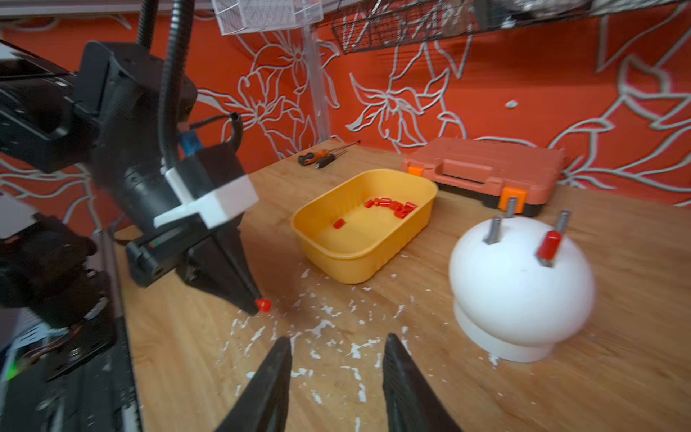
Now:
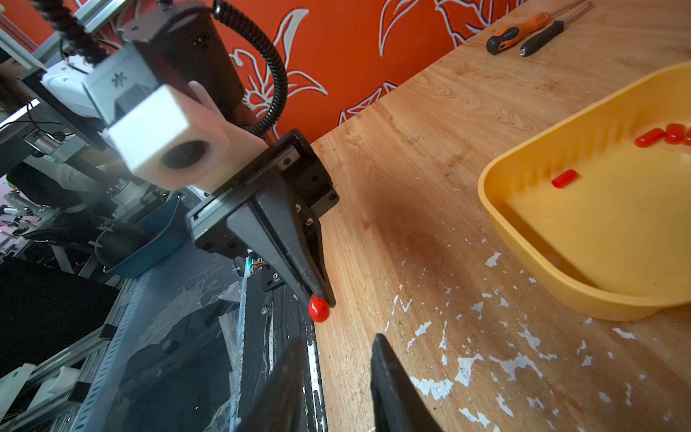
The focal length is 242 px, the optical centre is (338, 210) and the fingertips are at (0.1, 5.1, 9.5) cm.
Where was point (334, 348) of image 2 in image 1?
[163, 390]
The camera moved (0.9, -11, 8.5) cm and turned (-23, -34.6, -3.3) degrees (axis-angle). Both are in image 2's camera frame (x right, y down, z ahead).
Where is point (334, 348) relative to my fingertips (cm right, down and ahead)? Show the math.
In image 1: (163, 390)
Lens distortion: small
Without the rotation = (163, 390) rotated by (23, 34.6, 3.3) degrees = (340, 246)
Disparity in y = 246 - 348 = -102 px
Pixels from centre = 246 - 210 = 36 px
Depth = (focal length * move down - pixels from centre * move ahead) / disparity = (242 * (-11) - 36 * 8.5) / (-102) = (-2662 - 306) / (-102) = -2968 / (-102) = 29.1 cm
Right of the camera: about -0.4 cm
Down from the camera: about 15.4 cm
From the fingertips = (right, down, depth) - fingertips = (-0.4, 15.4, 29.1) - (0.1, 5.1, 9.5) = (-0.5, 10.3, 19.6) cm
If I closed now, would that point be between the fingertips? no
